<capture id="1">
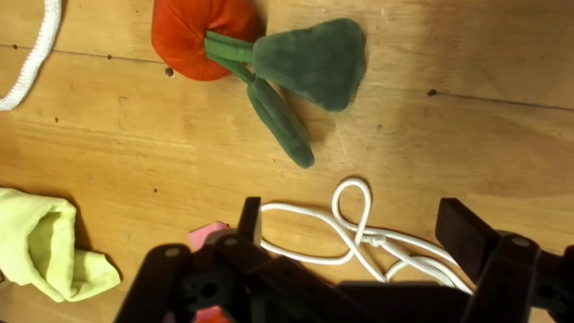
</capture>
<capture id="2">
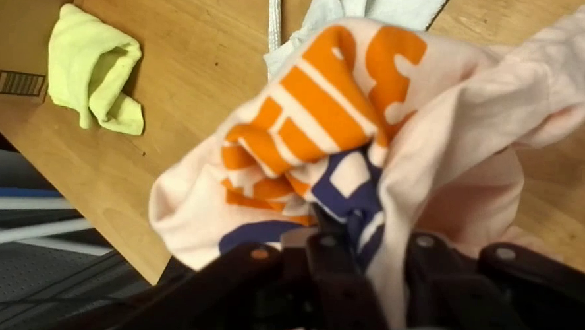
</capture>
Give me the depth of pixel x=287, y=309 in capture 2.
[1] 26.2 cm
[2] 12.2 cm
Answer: [2]
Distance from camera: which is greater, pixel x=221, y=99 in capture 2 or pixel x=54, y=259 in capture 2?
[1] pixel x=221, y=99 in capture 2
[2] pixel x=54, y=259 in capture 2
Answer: [2]
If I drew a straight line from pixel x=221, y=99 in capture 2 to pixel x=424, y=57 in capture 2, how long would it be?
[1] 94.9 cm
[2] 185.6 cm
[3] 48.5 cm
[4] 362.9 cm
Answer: [3]
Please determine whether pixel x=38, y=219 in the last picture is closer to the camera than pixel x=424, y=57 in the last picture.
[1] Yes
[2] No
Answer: [2]
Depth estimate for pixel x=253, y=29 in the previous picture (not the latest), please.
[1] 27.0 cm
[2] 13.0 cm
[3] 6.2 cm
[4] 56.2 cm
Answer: [1]
